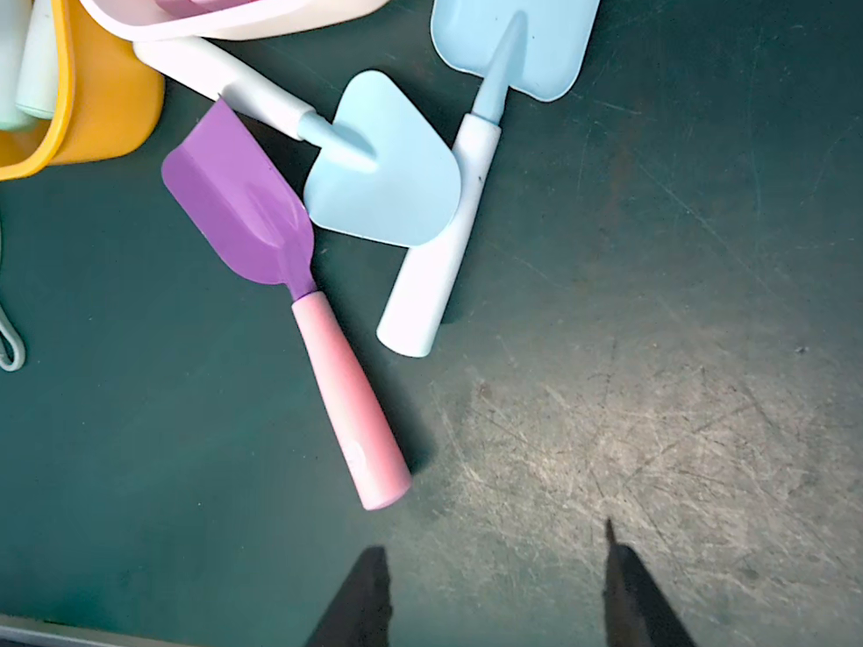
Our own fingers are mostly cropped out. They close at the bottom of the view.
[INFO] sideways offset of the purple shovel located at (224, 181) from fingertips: 13.6 cm left
